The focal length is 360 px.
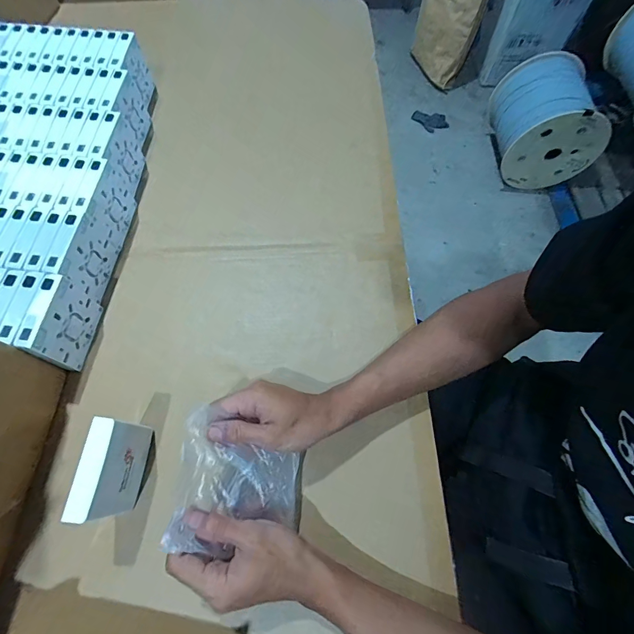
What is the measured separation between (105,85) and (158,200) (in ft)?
0.565

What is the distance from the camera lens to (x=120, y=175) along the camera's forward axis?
1.667 ft

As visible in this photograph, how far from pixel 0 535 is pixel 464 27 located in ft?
6.706

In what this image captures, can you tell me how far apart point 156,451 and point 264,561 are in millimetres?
178

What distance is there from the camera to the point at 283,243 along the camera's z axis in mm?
524

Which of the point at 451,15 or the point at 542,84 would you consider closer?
the point at 542,84

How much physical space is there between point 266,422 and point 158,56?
772mm

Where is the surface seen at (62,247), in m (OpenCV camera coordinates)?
(-0.292, -0.080, 0.417)

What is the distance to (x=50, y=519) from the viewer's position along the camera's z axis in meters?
0.380

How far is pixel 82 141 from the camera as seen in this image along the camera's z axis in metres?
0.481

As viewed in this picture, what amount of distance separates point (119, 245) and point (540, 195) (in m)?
1.554

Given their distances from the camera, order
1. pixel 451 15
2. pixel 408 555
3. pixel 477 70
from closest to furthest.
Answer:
1. pixel 408 555
2. pixel 451 15
3. pixel 477 70

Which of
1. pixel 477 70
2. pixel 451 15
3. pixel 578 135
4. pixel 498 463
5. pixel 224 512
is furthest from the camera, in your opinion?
pixel 477 70

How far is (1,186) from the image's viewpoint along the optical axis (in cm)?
44.8

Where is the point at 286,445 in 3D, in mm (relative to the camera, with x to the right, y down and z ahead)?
(-29, 124, 349)

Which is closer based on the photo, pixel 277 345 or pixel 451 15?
pixel 277 345

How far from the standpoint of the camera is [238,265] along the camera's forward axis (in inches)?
20.09

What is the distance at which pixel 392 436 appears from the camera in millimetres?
410

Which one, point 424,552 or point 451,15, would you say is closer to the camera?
point 424,552

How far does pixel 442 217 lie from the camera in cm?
145.5

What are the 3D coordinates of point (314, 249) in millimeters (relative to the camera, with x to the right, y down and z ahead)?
(-4, -97, 519)

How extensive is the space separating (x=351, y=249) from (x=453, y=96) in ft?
5.288

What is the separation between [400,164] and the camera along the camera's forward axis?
5.049 ft
